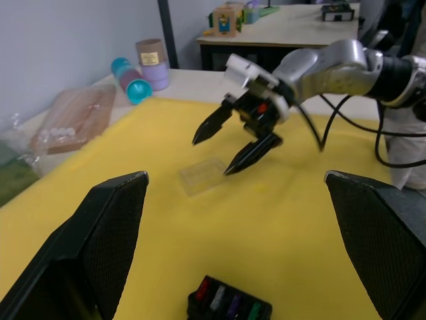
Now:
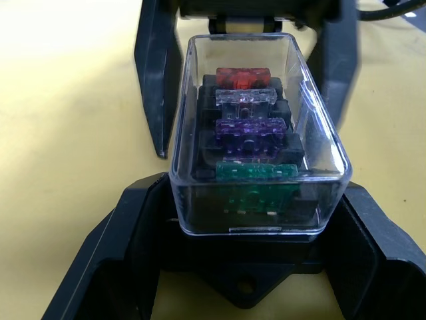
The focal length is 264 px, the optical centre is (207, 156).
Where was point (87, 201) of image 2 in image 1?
[187, 261]
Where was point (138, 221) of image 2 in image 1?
on the gripper
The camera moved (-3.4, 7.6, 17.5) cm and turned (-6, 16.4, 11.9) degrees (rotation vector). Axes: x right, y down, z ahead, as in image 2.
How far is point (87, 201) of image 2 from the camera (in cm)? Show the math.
In image 1: (187, 261)
Lens distortion: small
Without the rotation = (187, 261) rotated by (6, -16.4, -11.9) degrees = (130, 245)
Parallax in y = 245 - 201 = 44 px
Pixels from centre = 245 - 156 = 89 px
Depth = (focal length * move down - pixels from centre * move ahead) / parallax = (264 * 7.6 - 89 * 17.5) / 44 = (2006.4 - 1557.5) / 44 = 448.9 / 44 = 10.2 cm
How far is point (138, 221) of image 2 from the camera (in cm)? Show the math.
In image 1: it moves with the camera, so can't triangulate
Estimated depth ~ 6.3 cm
